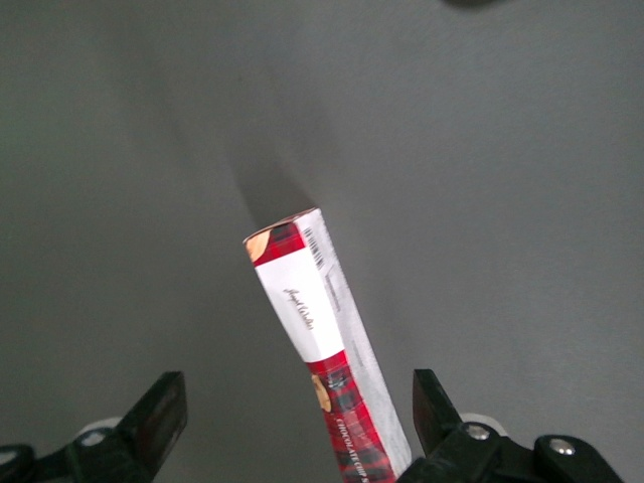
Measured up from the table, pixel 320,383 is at 3.2 inches.
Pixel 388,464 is 2.9 inches above the table.
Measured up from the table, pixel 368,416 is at 2.9 inches.
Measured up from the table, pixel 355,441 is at 3.2 inches.
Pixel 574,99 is 0.0 inches above the table.
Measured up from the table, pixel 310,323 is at 3.2 inches.
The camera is 12.1 inches above the table.
